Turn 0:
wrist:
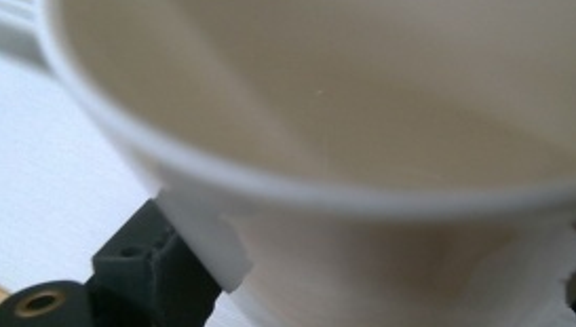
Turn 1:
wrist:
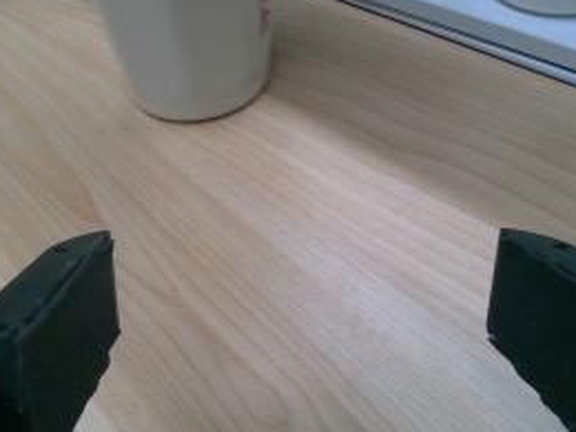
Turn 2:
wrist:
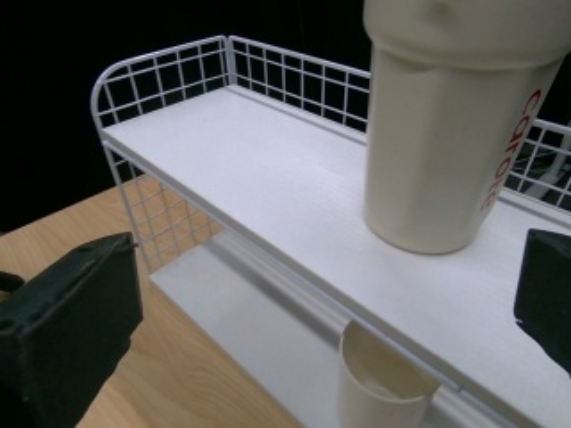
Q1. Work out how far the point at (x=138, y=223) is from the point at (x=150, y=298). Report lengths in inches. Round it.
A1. I get 6 inches.

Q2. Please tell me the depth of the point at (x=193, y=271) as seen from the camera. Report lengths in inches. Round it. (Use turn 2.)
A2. It's about 18 inches away.

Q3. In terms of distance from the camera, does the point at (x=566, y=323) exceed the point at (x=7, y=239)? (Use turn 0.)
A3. no

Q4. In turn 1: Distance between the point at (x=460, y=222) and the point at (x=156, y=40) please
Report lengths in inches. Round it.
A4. It's about 5 inches.

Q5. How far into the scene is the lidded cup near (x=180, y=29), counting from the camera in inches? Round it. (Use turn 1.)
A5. 7 inches or so.

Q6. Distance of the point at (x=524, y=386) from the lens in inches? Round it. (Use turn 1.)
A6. 6 inches from the camera.

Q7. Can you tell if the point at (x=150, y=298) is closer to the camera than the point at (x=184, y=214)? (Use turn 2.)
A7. yes

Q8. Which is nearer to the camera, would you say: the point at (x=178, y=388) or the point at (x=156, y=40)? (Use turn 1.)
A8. The point at (x=178, y=388) is closer to the camera.

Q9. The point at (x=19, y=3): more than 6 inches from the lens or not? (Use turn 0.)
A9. yes

